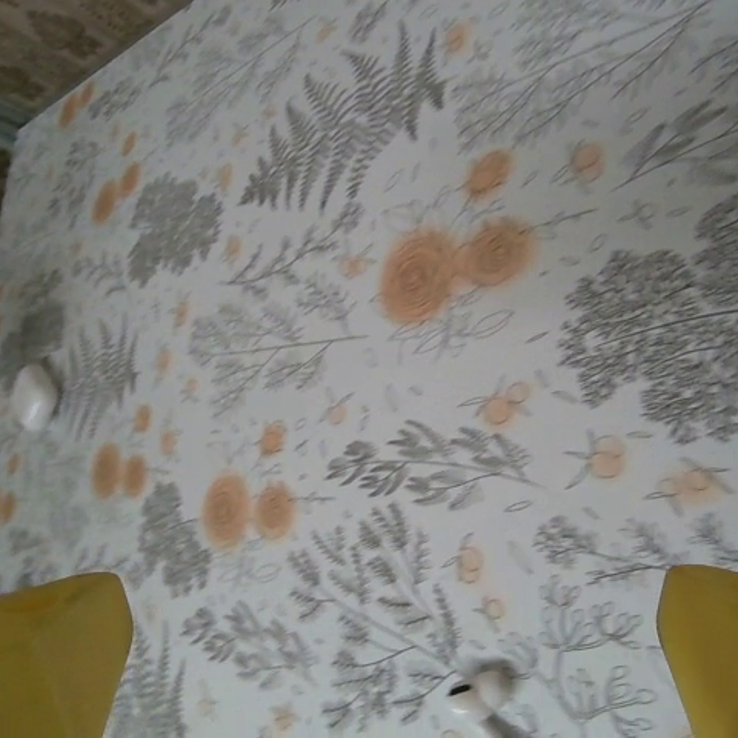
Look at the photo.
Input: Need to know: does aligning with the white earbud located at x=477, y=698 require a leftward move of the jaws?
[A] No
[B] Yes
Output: A
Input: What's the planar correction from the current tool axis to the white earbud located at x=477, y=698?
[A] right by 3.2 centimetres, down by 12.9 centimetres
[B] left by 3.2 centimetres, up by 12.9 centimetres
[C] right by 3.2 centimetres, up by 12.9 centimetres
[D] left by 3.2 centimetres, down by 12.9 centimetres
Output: A
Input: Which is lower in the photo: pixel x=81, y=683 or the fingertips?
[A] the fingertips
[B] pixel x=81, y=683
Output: B
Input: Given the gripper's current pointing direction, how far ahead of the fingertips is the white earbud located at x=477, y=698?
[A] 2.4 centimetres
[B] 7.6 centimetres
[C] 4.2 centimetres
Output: B
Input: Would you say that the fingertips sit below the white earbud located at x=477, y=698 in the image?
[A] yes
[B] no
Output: B
